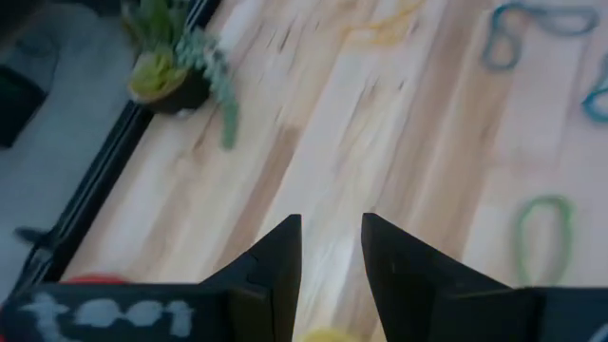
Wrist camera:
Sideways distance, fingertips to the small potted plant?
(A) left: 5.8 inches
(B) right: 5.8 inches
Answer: A
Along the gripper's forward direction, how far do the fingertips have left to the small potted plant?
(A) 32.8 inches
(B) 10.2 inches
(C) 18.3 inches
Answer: B
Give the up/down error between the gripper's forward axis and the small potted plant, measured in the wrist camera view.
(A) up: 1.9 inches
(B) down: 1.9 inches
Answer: A
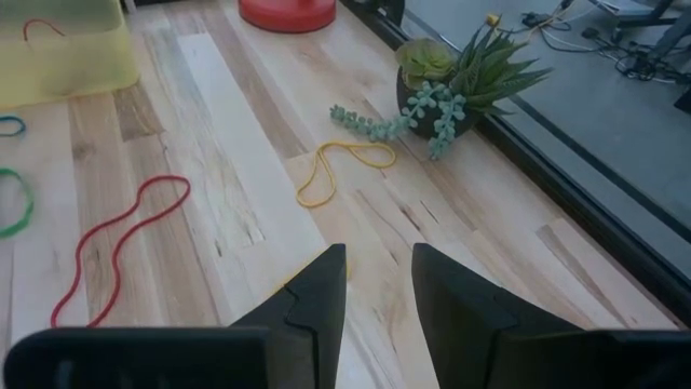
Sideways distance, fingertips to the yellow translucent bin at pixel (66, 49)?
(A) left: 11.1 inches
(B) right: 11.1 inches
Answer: A
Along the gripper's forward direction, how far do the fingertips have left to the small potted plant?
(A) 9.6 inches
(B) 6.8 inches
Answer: A
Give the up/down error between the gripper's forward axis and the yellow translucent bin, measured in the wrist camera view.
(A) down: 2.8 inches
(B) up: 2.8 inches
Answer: B
